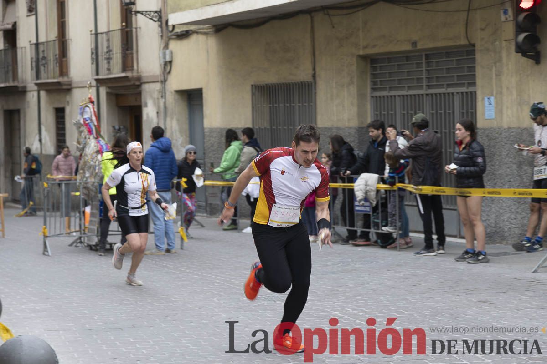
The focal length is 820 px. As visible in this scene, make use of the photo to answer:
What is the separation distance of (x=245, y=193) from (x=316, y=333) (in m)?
8.07

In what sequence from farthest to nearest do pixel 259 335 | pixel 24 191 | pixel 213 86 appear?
pixel 24 191 > pixel 213 86 > pixel 259 335

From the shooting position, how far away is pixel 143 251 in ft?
32.5

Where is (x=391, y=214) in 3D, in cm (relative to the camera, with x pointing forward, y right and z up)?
(1227, 176, -49)

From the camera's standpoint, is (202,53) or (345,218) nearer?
(345,218)

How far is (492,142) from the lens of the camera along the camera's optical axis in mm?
12414

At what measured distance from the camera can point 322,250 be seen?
12555 millimetres

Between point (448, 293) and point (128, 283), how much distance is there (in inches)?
152

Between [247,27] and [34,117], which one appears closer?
[247,27]

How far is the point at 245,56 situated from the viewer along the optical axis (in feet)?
60.3

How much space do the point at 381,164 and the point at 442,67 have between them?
218 centimetres

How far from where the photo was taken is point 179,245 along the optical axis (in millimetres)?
14039

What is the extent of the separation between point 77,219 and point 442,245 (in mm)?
9414

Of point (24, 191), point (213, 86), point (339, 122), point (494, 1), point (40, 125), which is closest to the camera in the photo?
point (494, 1)

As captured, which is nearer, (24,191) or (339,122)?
(339,122)

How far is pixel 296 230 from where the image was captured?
21.7ft

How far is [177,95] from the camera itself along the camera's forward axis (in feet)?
68.7

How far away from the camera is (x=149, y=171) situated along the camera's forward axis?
10.3 meters

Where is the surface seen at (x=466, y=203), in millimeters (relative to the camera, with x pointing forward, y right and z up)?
(10766, 2519, -283)

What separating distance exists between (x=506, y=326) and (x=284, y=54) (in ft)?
35.4

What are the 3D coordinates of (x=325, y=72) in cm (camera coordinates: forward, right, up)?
(1591, 100, 212)

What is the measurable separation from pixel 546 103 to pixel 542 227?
5.82 feet

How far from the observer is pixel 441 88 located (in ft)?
44.4
